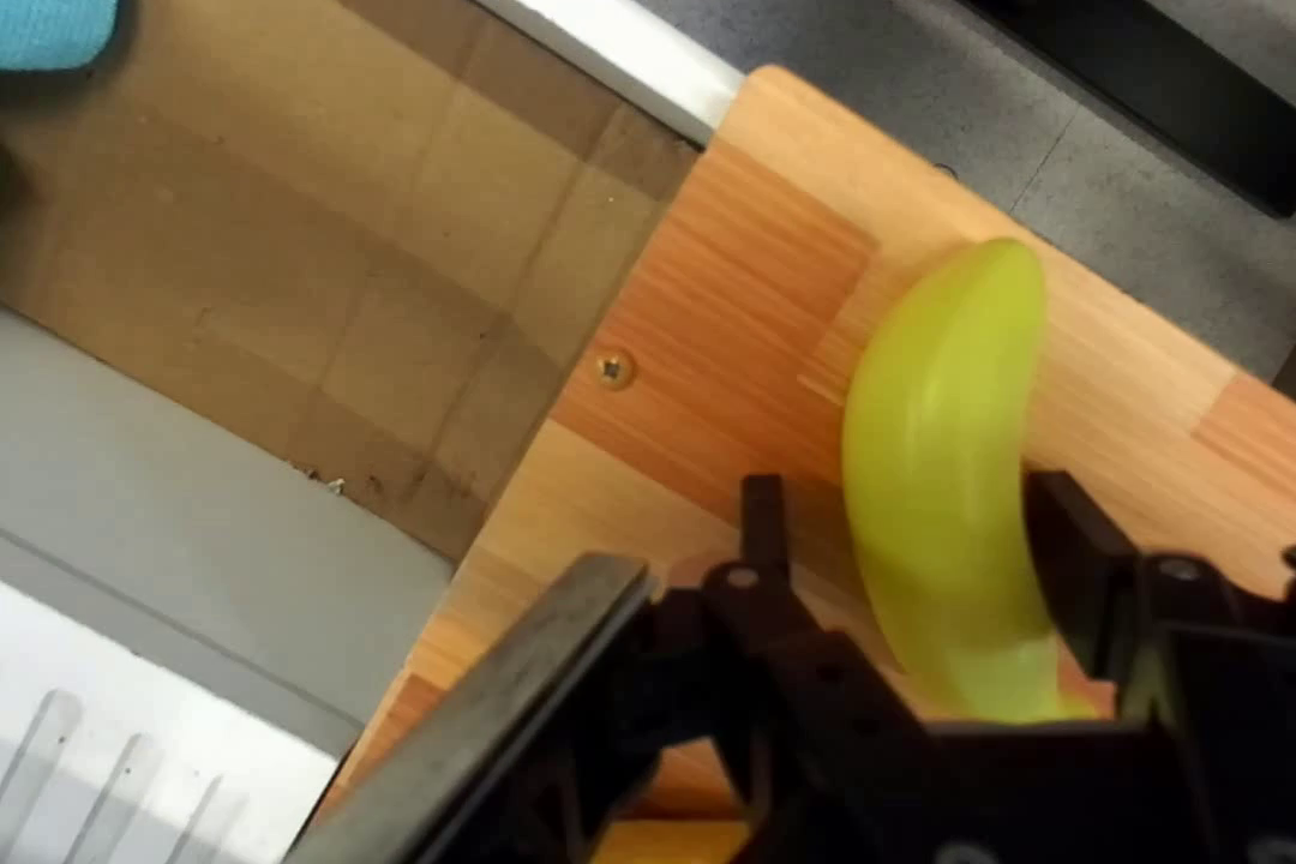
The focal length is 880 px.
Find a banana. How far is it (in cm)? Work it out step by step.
Position in the image: (942, 468)
Edges: (843, 494), (1021, 479)
Size in pixels = √((1021 − 843)² + (494 − 479)²) = 179 px
Actual size ≈ 3.3 cm
Distance = focal length × actual size ÷ size in pixels = 880 × 3.3 ÷ 179 = 16.2 cm
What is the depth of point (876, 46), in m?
0.76
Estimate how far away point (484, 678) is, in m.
0.10
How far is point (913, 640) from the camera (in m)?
0.17
